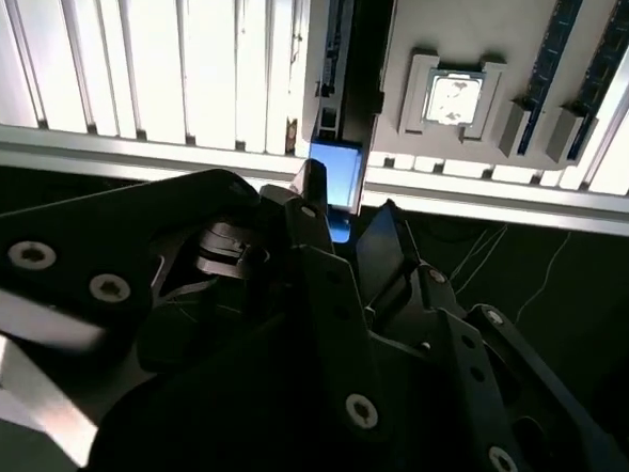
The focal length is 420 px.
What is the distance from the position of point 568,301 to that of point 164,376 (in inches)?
67.51

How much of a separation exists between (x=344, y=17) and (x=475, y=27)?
0.17 meters

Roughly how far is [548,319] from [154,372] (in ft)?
5.71

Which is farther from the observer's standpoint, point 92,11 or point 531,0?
point 92,11

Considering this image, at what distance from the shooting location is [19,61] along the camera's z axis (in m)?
0.31

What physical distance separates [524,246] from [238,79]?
1.31 metres

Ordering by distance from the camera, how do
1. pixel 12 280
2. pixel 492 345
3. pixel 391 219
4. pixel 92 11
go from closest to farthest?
pixel 12 280, pixel 492 345, pixel 391 219, pixel 92 11

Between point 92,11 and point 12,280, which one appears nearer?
point 12,280

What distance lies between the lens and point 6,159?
1.159 feet

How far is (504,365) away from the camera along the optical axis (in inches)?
4.07

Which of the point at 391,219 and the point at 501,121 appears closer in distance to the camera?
the point at 391,219

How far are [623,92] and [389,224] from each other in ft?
0.87

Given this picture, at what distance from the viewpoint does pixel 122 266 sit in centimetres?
7.3

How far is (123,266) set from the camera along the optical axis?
0.07 metres

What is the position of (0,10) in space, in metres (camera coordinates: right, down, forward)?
(-0.218, -0.157, 0.292)

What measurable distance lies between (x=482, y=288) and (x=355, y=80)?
146.0 centimetres

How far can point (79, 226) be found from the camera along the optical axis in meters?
0.08

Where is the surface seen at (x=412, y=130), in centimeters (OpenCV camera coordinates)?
(7.1, -7.6, 30.4)

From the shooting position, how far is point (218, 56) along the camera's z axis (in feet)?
0.99

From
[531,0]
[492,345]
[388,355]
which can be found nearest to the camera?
[388,355]

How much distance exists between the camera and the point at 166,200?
93 mm

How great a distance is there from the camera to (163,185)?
9.7cm

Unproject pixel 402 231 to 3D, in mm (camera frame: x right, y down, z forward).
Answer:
(29, -2, 142)
